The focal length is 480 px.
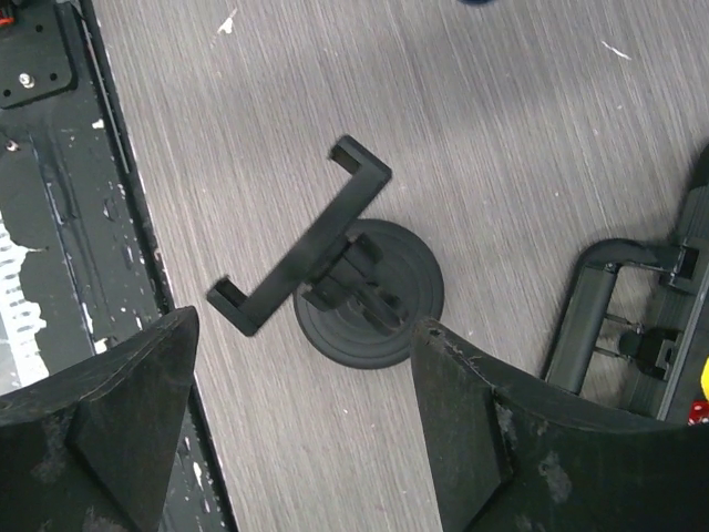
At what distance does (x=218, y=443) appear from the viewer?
0.368 metres

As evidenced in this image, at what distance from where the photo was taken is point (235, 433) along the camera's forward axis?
0.369m

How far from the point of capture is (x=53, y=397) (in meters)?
0.076

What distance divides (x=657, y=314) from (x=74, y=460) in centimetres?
37.9

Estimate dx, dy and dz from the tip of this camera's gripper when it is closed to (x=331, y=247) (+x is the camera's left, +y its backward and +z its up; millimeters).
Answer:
(-9, -14, 24)

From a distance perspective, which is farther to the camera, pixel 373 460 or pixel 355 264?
pixel 373 460

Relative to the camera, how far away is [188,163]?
14.42 inches

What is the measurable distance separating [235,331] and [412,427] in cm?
15.5

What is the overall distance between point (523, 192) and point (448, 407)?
0.296 meters

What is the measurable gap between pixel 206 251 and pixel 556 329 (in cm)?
27.1

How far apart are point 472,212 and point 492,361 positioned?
0.917 feet

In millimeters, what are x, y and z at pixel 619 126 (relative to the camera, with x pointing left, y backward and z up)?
(-196, -374, 103)

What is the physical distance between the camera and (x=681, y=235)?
35.7 centimetres

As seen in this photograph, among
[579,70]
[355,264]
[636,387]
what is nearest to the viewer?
[355,264]

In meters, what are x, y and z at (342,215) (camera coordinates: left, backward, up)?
(0.004, -0.162, 0.017)

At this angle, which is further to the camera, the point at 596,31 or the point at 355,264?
the point at 596,31

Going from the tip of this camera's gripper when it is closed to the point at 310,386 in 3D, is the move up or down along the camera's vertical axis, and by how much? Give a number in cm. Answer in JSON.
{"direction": "down", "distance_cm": 7.6}

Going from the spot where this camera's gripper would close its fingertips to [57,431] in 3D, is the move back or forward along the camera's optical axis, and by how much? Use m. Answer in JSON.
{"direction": "back", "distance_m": 0.084}

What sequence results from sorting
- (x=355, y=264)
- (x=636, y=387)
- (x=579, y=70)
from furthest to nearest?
(x=579, y=70), (x=636, y=387), (x=355, y=264)

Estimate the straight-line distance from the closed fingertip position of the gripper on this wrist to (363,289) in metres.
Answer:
0.034

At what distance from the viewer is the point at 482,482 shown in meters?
0.089

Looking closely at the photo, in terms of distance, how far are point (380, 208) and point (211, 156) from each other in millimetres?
138

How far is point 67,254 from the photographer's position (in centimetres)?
36.2

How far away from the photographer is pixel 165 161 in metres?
0.366

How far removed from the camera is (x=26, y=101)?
356 millimetres

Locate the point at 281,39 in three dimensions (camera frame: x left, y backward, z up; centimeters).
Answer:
(5.7, -36.7, 17.6)
